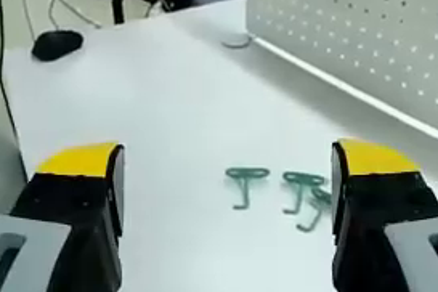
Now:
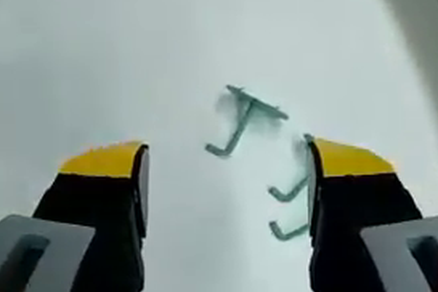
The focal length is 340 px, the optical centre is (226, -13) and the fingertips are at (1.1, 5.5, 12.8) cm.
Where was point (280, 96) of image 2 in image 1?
[259, 163]
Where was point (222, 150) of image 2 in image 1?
[243, 205]
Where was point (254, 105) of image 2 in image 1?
[246, 176]
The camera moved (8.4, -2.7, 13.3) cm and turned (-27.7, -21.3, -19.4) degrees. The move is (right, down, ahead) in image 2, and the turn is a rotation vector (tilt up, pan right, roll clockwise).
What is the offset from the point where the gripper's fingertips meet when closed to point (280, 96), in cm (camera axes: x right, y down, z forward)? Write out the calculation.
In image 1: (259, 163)
Lens distortion: too large to triangulate
Depth ≈ 21.8 cm
Right of the camera ≈ 3.6 cm
Down from the camera ≈ 7.3 cm
From the fingertips = (right, down, depth) - fingertips = (3.6, 7.3, 21.8) - (1.1, 5.5, 12.8) = (2.5, 1.8, 9.0) cm
Between the fingers? no
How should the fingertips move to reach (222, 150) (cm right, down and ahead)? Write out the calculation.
In image 1: (243, 205)
Lens distortion: too large to triangulate
Depth ≈ 18.8 cm
Right of the camera ≈ -0.3 cm
Down from the camera ≈ 9.8 cm
From the fingertips = (right, down, depth) - fingertips = (-0.3, 9.8, 18.8) - (1.1, 5.5, 12.8) = (-1.4, 4.3, 6.0) cm
Between the fingers? no
